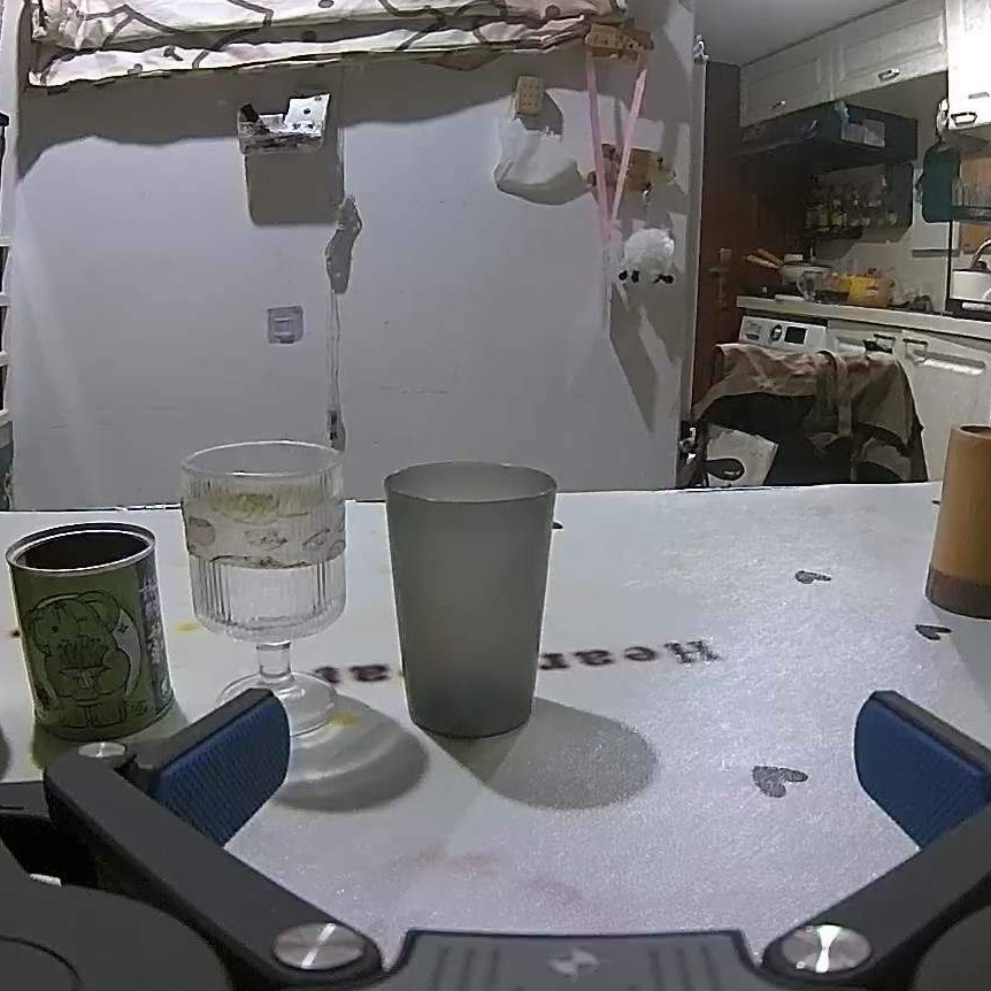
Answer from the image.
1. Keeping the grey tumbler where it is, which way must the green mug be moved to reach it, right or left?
right
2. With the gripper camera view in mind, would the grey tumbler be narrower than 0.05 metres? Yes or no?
No
